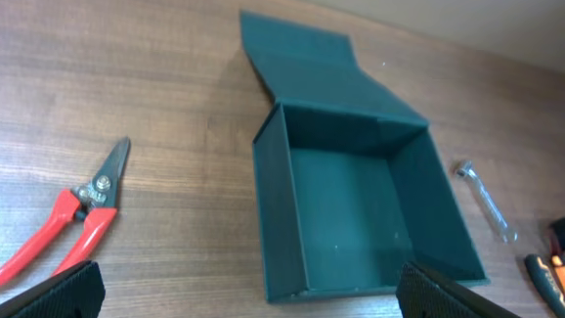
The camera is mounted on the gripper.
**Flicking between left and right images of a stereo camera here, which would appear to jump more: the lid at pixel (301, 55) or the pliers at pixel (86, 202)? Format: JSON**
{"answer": "the pliers"}

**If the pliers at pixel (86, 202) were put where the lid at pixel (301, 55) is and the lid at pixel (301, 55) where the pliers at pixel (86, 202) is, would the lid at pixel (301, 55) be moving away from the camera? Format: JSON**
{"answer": "no"}

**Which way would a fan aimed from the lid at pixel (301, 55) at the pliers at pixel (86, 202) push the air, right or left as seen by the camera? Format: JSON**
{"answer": "left"}

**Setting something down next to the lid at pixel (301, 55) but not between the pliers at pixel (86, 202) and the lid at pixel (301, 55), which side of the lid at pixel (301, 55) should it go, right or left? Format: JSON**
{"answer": "right"}

